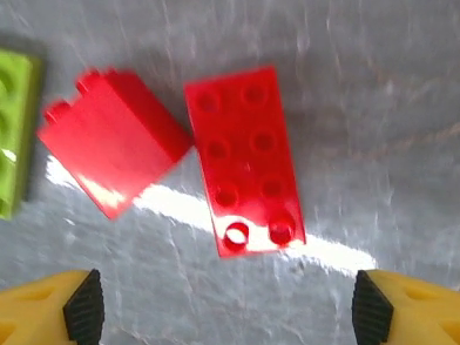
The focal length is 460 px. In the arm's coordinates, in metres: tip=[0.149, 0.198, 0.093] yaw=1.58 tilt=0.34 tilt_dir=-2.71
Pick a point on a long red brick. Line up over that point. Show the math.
Long red brick: pixel (244, 160)
Where the gripper would land: (254, 193)
Error right in the picture ≈ -0.004 m
Error up in the picture ≈ 0.012 m
Picture right, in the arm's axes = (cos(yaw), sin(yaw)) = (cos(1.58), sin(1.58)) = (-0.009, 1.000)
Picture up, in the arm's axes = (-sin(yaw), cos(yaw)) = (-1.000, -0.009)
Move = error right · picture right + error up · picture up = -0.004 · (-0.009, 1.000) + 0.012 · (-1.000, -0.009) = (-0.012, -0.004) m
New position = tip + move = (0.149, 0.198) + (-0.012, -0.004) = (0.137, 0.194) m
Distance to move = √((-0.012)² + (-0.004)²) = 0.013 m
Lined up to begin with (within 0.02 m)? 0.013 < 0.02, so yes
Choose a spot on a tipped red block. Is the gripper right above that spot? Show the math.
Tipped red block: pixel (115, 140)
Where the gripper would land: (254, 193)
Error right in the picture ≈ -0.045 m
Error up in the picture ≈ 0.020 m
Picture right, in the arm's axes = (cos(yaw), sin(yaw)) = (cos(1.58), sin(1.58)) = (-0.009, 1.000)
Picture up, in the arm's axes = (-sin(yaw), cos(yaw)) = (-1.000, -0.009)
Move = error right · picture right + error up · picture up = -0.045 · (-0.009, 1.000) + 0.020 · (-1.000, -0.009) = (-0.020, -0.045) m
New position = tip + move = (0.149, 0.198) + (-0.020, -0.045) = (0.129, 0.153) m
Distance to move = √((-0.020)² + (-0.045)²) = 0.049 m
Lined up (within 0.02 m)? 0.049 ≥ 0.02, so no
